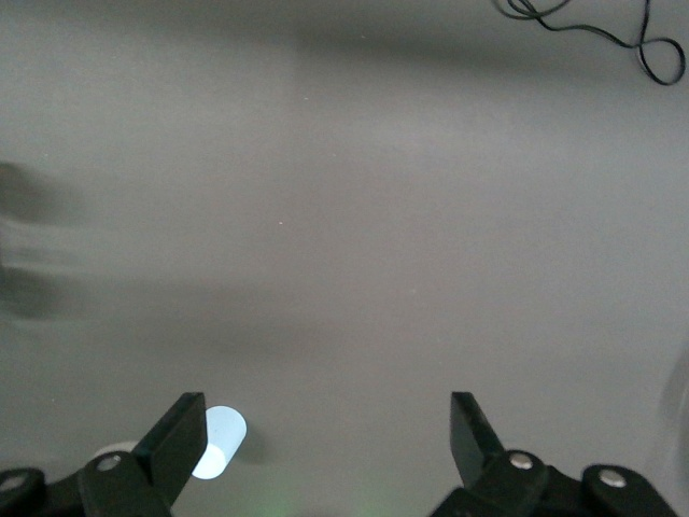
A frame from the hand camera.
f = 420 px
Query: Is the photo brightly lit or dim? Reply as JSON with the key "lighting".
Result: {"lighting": "dim"}
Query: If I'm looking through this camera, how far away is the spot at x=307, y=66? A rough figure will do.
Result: 55 centimetres
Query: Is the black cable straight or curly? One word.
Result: Curly
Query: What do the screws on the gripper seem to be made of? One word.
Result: Metal
